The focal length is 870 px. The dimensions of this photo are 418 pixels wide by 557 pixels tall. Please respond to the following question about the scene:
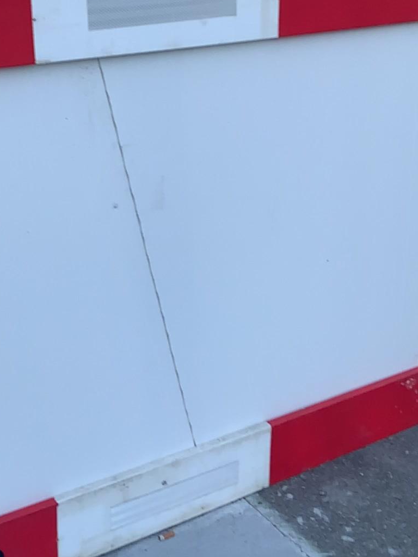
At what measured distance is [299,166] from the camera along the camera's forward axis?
5.60ft

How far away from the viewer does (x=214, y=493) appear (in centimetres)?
181

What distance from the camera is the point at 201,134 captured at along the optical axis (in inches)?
60.6

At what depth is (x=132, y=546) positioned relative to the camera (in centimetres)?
174

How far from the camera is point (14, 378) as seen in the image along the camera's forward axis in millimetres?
1491

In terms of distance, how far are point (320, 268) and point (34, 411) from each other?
0.66 metres

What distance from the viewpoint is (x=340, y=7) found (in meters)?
1.62

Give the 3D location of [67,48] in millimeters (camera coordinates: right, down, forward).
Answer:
(-222, -361, 1323)

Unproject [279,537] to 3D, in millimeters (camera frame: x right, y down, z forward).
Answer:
(135, 506, 1798)

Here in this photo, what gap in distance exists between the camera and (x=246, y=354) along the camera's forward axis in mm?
1790

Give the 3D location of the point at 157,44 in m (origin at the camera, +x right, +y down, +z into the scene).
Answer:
(-0.09, -0.39, 1.41)

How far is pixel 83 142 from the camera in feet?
4.63

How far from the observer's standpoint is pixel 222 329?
5.67 feet

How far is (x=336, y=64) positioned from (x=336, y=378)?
70cm
